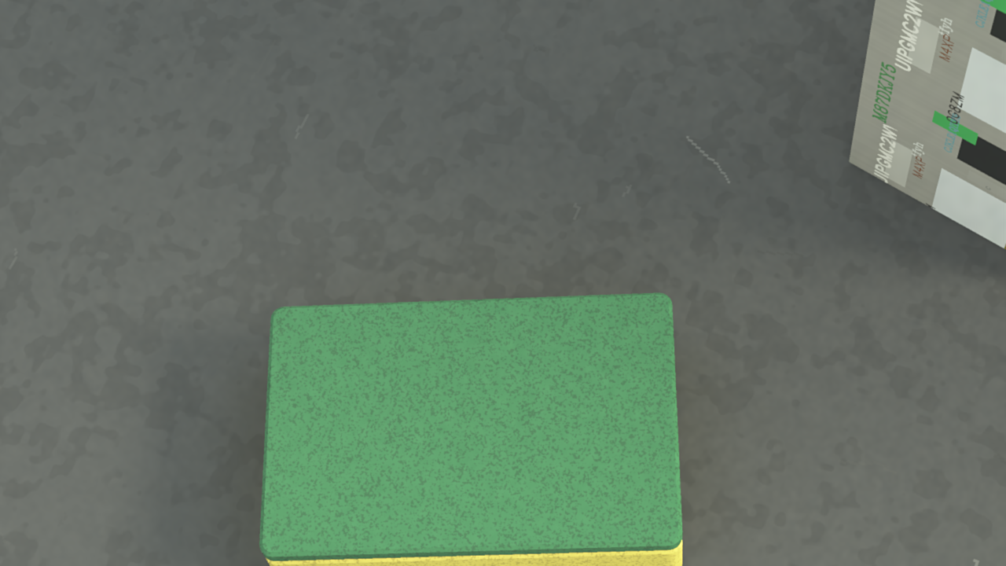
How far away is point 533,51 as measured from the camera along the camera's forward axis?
0.611m

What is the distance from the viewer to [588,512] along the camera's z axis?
1.692 feet

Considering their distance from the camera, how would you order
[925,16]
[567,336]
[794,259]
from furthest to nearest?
1. [794,259]
2. [567,336]
3. [925,16]

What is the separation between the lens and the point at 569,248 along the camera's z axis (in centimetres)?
58.2

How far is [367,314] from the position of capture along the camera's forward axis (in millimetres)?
545

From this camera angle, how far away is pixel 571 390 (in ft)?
1.741

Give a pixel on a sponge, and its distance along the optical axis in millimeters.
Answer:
[473,434], 527 millimeters

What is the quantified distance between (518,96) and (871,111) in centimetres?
11.1

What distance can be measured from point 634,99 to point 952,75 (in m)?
0.116

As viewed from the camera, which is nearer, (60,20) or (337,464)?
(337,464)

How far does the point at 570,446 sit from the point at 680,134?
118 mm

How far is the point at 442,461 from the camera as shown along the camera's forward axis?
0.525m

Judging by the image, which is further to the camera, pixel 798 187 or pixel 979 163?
pixel 798 187

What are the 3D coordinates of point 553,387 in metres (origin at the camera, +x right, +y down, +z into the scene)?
(0.014, 0.028, 0.531)

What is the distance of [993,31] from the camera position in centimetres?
48.7

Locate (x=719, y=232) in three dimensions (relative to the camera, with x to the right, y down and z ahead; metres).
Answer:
(0.063, -0.015, 0.580)

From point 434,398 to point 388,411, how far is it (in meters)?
0.013

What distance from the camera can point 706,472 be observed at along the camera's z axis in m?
0.549
